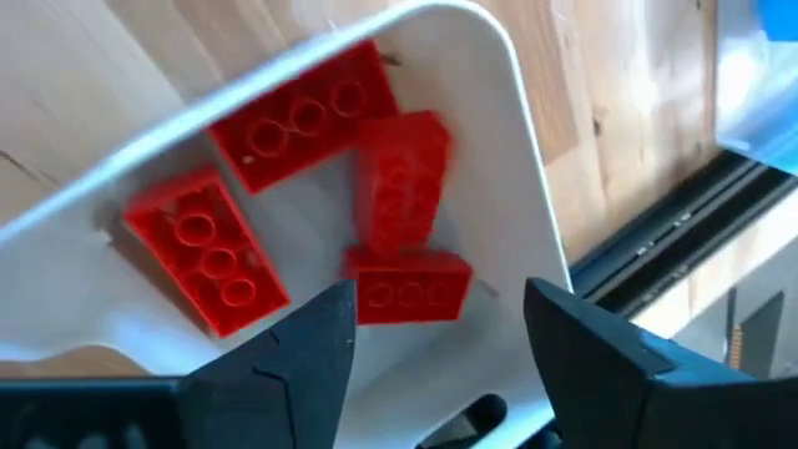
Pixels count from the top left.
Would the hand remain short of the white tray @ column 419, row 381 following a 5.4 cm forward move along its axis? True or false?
true
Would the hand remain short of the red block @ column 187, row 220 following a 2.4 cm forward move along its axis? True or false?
true
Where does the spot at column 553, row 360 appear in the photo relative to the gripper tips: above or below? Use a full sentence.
The spot at column 553, row 360 appears below the gripper tips in the photo.
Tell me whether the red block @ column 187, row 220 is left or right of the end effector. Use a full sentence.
To reach the red block @ column 187, row 220, the hand has to go left.
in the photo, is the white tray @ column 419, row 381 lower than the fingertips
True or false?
True.
